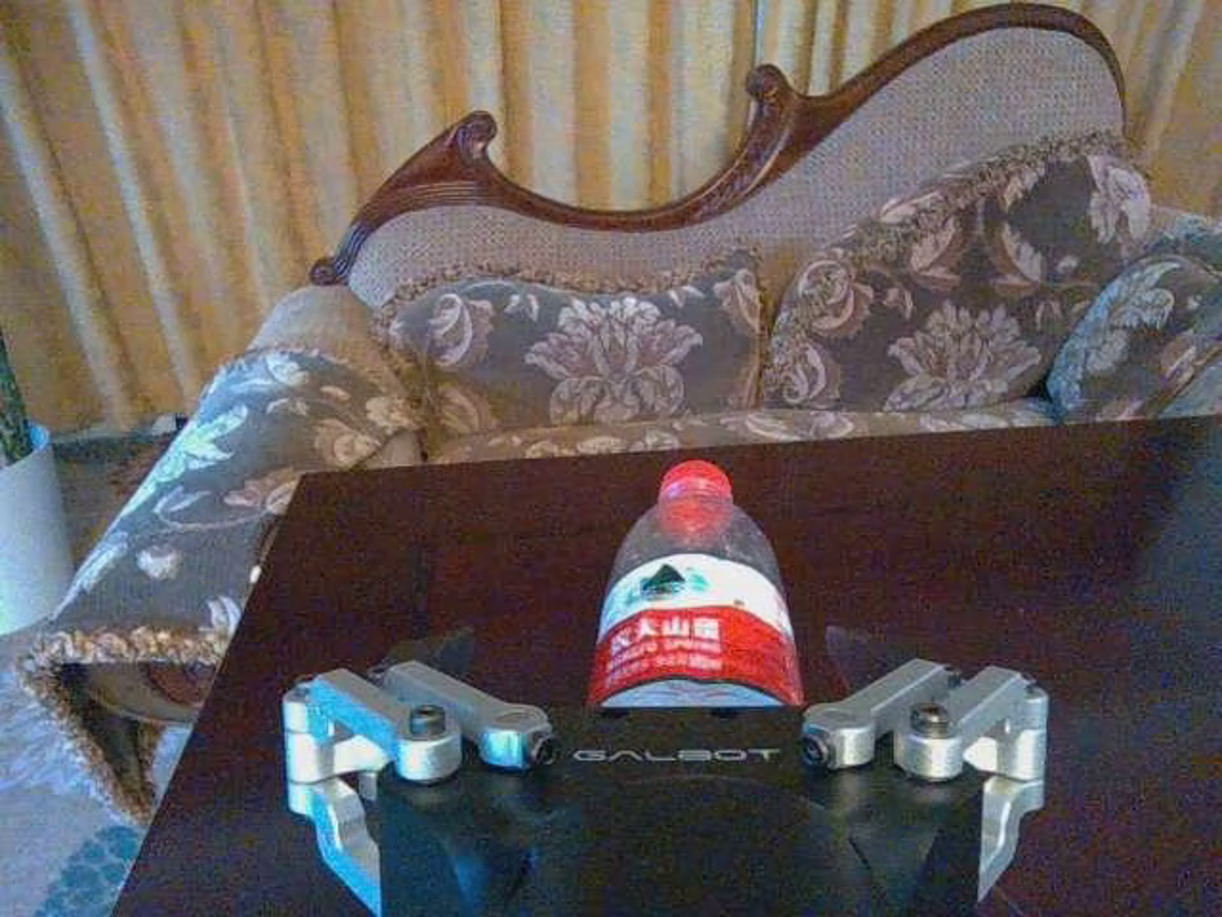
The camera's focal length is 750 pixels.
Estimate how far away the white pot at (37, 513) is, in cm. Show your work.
True span ≈ 38.9 cm
Opposite edges: (37, 426), (37, 619)
Span in pixels = 619 - 426 = 193 px
Distance from the camera = focal length × true span / span in pixels = 750 × 38.9 / 193 = 151.2 cm
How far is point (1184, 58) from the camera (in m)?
2.055
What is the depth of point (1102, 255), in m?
1.371
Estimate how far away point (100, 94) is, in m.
1.696
